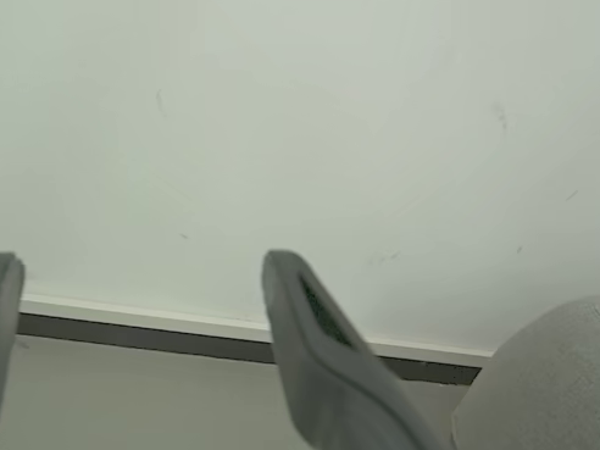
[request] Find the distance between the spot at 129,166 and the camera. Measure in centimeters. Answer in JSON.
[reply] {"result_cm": 70.9}
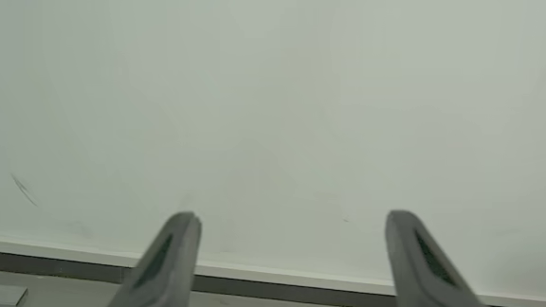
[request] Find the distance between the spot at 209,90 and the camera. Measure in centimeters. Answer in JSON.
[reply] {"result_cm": 70.3}
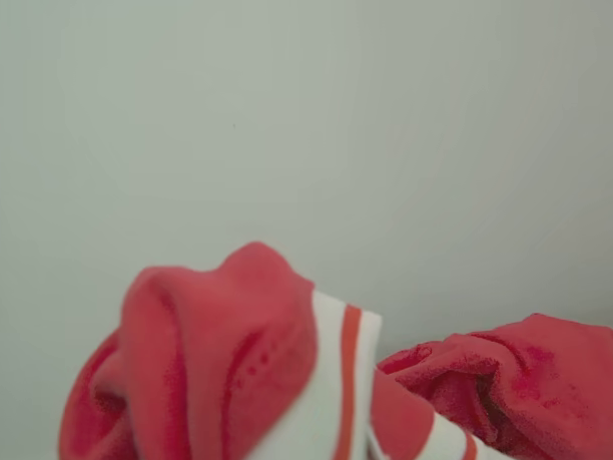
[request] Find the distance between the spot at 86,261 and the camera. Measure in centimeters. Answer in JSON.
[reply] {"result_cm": 70.5}
